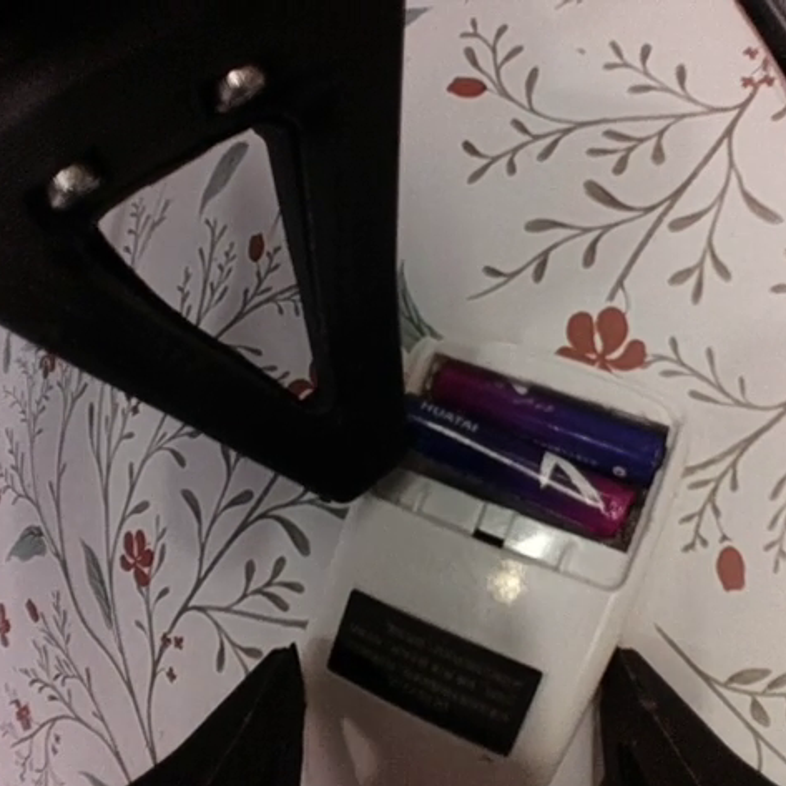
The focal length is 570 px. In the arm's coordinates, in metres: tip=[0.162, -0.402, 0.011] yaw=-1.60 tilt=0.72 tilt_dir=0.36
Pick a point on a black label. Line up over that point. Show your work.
Black label: at (441, 677)
Going straight down, the gripper lands at: (454, 678)
Gap right in the image ≈ 0.000 m
Gap up in the image ≈ 0.003 m
Image right, in the arm's axes = (cos(yaw), sin(yaw)) = (cos(-1.60), sin(-1.60)) = (-0.029, -1.000)
Image up, in the arm's axes = (-sin(yaw), cos(yaw)) = (1.000, -0.029)
Move = gap right × image right + gap up × image up = 0.000 × (-0.029, -1.000) + 0.003 × (1.000, -0.029) = (0.003, 0.000) m
New position = tip + move = (0.162, -0.402) + (0.003, 0.000) = (0.165, -0.402) m
Distance to move = √(0.003² + 0.000²) = 0.003 m
Already lined up (within 0.02 m)? 0.003 < 0.02, so yes
